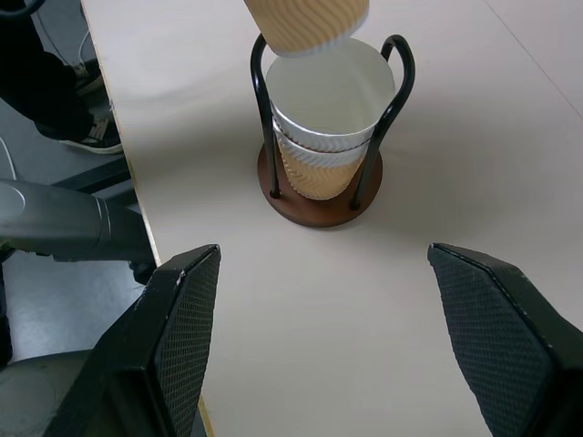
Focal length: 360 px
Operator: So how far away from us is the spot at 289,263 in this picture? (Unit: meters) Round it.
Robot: 0.30 m
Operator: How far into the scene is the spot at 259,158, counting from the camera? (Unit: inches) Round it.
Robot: 13 in
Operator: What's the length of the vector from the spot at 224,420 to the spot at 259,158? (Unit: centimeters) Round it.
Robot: 21 cm
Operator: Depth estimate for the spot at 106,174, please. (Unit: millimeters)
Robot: 938 mm
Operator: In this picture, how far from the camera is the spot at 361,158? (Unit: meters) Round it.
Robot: 0.24 m
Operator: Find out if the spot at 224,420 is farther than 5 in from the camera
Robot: Yes
